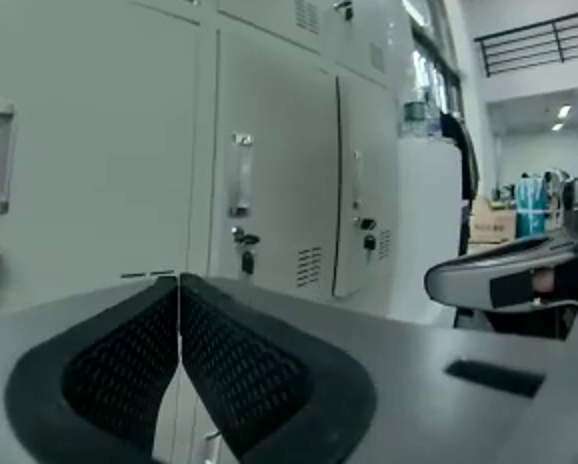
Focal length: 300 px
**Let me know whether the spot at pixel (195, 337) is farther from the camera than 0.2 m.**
No

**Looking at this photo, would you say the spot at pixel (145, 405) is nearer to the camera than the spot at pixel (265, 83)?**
Yes

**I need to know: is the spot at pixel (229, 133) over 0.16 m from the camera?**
Yes

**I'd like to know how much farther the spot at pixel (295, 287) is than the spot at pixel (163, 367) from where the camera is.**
~0.418 m

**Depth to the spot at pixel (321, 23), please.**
~0.508 m

